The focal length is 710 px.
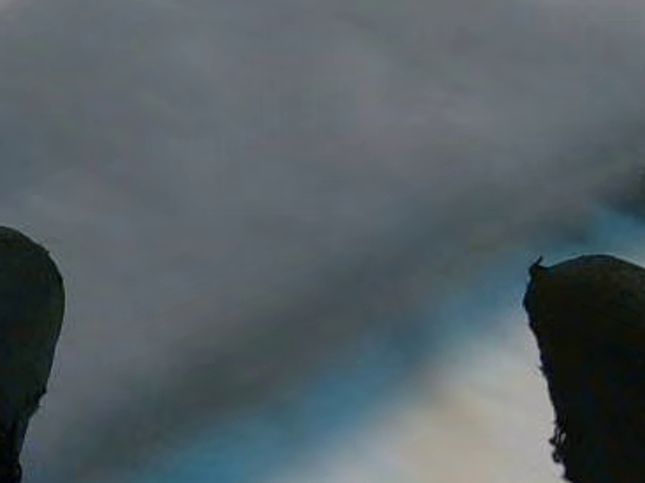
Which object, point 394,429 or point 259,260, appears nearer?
point 259,260

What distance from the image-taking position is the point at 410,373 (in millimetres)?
297

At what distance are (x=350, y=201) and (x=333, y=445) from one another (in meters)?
0.10

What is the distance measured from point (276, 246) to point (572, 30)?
150 mm

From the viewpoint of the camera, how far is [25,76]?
0.20 m

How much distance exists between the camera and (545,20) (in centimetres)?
26.6

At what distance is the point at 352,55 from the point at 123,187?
8.8 cm

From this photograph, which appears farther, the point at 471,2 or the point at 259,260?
the point at 471,2

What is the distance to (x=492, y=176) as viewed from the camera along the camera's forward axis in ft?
0.82

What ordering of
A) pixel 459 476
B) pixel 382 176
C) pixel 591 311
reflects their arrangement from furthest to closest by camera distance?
pixel 459 476, pixel 382 176, pixel 591 311

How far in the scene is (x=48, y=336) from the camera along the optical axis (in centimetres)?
9.1

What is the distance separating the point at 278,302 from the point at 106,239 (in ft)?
0.17

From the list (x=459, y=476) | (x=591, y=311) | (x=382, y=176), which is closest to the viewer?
(x=591, y=311)

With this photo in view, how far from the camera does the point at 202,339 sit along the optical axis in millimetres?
185

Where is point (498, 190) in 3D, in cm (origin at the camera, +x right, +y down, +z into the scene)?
(6.0, -1.8, 25.1)

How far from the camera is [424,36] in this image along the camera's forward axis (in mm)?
242

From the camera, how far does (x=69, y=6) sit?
218mm

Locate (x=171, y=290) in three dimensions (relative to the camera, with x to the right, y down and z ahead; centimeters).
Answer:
(-3.9, 1.3, 18.1)

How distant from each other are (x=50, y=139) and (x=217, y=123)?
0.157 ft

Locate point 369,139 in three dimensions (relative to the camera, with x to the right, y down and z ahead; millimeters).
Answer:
(14, -32, 221)

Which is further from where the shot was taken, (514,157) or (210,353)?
(514,157)

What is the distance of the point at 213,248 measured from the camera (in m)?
0.19

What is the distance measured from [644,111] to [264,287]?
0.18 meters
